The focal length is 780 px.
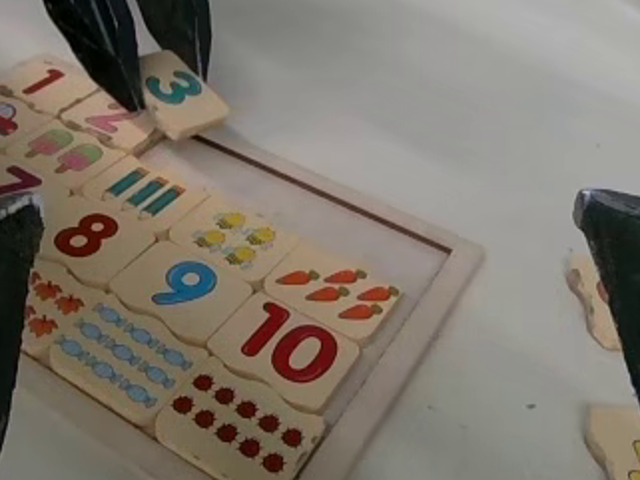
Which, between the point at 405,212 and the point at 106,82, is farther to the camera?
the point at 405,212

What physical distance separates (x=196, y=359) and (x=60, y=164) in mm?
97

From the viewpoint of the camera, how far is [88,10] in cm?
22.8

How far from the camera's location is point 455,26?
0.391m

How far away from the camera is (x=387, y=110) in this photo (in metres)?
0.320

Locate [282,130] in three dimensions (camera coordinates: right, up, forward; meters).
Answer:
(-0.015, 0.043, 0.299)

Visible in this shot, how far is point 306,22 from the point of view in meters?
0.370

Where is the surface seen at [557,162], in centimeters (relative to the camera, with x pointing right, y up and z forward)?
(9.0, 3.1, 30.7)

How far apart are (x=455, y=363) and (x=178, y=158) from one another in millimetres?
120

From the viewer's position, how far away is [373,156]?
0.294 m

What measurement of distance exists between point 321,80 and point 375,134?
1.67 inches

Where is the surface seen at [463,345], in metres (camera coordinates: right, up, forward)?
(0.040, -0.029, 0.230)

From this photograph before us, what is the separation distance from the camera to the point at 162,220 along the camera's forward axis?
0.246 m

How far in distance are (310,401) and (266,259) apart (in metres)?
0.052

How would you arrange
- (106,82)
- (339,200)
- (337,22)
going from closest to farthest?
(106,82), (339,200), (337,22)

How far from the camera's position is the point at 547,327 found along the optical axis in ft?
0.789

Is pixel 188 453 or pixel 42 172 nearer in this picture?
pixel 188 453

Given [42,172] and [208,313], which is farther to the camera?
[42,172]

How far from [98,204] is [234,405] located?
0.087 m

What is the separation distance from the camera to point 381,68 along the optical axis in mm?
345

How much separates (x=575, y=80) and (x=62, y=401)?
27.2 cm

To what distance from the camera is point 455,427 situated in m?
0.208

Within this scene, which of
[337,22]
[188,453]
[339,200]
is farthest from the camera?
[337,22]
